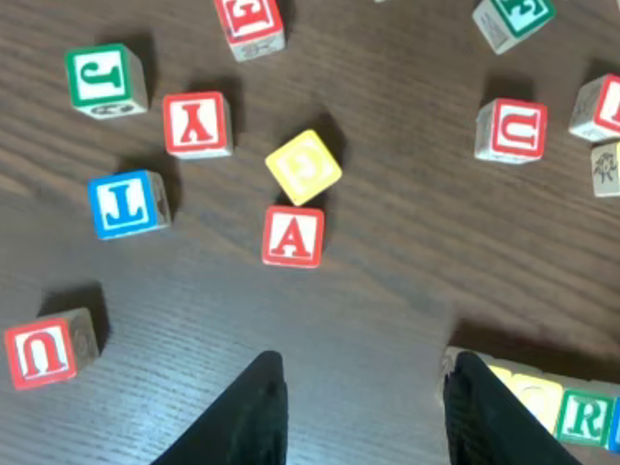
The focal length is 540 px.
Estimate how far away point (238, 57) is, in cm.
30.3
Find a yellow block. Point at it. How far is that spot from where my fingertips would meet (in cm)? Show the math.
Where the fingertips would meet: pixel (357, 382), depth ≈ 9.5 cm
Yellow block: pixel (301, 164), depth ≈ 28.3 cm
Ahead = object depth − fingertip depth = 28.3 − 9.5 = 18.8 cm
Right of the fingertips ≈ -3.1 cm
Down from the fingertips ≈ -4.8 cm
Total distance = √(ahead² + right² + down²) = √(18.8² + (-3.1)² + (-4.8)²) = 19.6 cm
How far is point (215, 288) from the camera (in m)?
0.304
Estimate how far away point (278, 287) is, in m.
0.308
